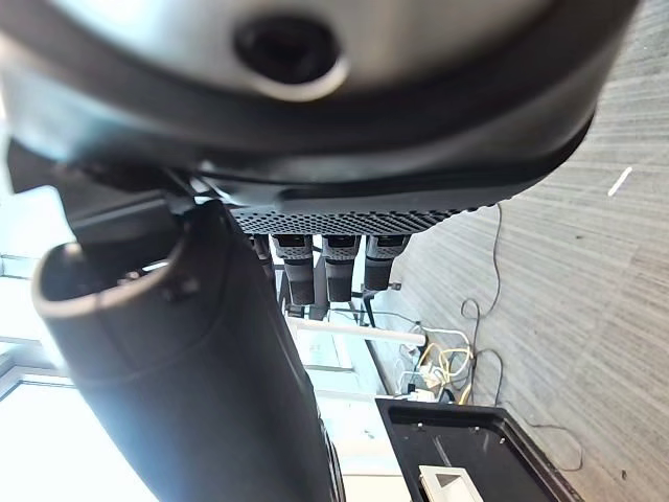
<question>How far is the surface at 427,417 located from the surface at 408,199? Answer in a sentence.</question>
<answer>The distance of the surface at 427,417 from the surface at 408,199 is about 51.0 cm.</answer>
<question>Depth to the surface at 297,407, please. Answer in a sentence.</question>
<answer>Relative to the camera, the surface at 297,407 sits at a depth of 6.8 cm.</answer>
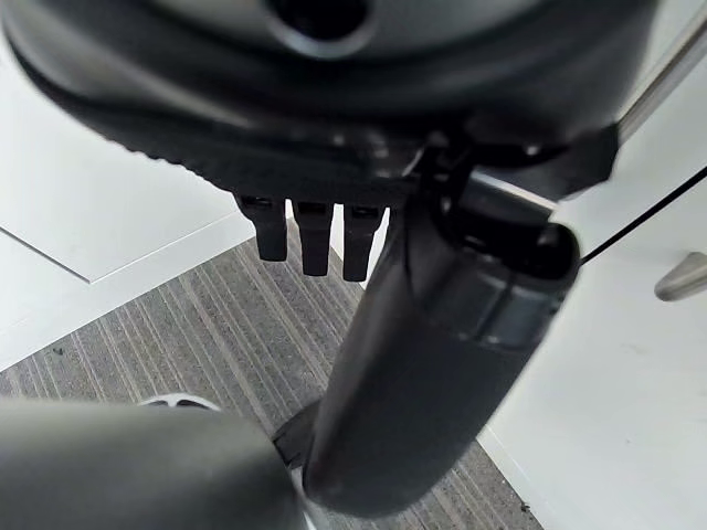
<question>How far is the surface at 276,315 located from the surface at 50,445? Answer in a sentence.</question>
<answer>The distance of the surface at 276,315 from the surface at 50,445 is about 59.4 cm.</answer>
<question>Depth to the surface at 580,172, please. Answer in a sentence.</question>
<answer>Relative to the camera, the surface at 580,172 sits at a depth of 6.2 cm.</answer>
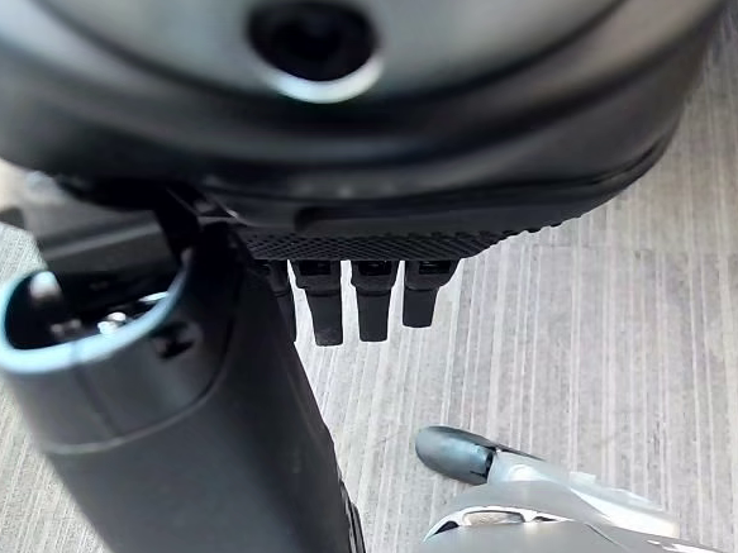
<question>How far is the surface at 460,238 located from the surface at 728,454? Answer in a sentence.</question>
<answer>The distance of the surface at 460,238 from the surface at 728,454 is about 68.4 cm.</answer>
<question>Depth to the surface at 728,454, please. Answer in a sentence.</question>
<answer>Relative to the camera, the surface at 728,454 sits at a depth of 51.3 cm.</answer>
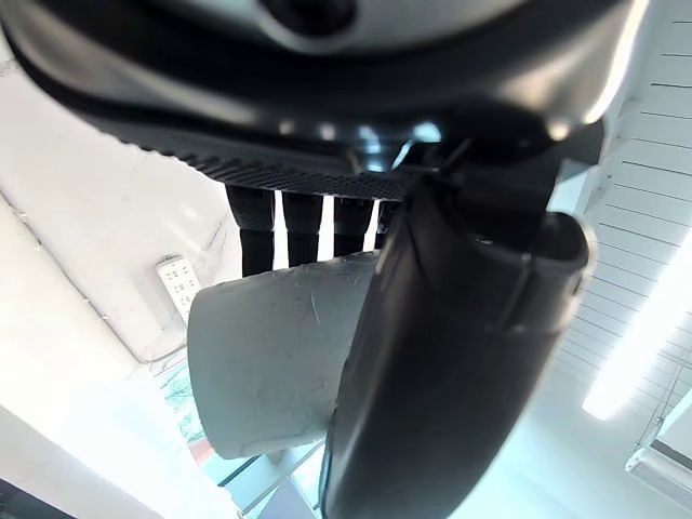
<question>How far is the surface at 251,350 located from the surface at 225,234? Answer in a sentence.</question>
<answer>The distance of the surface at 251,350 from the surface at 225,234 is about 81.6 cm.</answer>
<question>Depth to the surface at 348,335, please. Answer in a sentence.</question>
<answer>Relative to the camera, the surface at 348,335 sits at a depth of 9.6 cm.</answer>
